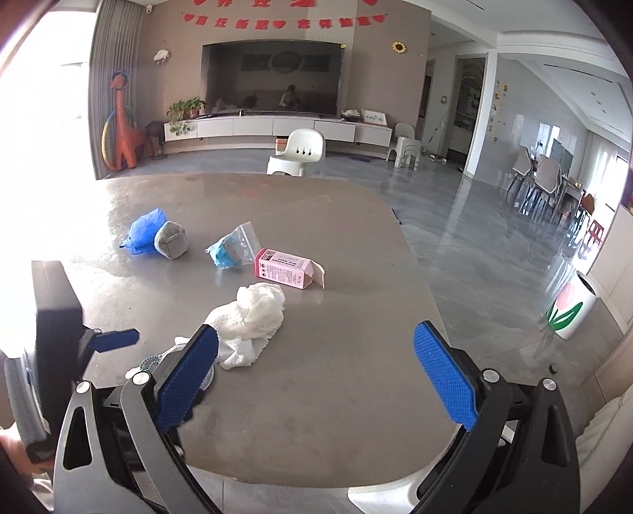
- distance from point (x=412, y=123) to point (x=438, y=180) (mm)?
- 819 mm.
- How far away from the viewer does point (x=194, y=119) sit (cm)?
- 214.2 cm.
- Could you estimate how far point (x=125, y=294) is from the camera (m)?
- 0.248 m.
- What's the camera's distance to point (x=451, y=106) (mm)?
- 3187 mm.
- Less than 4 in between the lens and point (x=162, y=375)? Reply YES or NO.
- YES.
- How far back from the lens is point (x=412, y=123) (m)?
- 2.527 m.
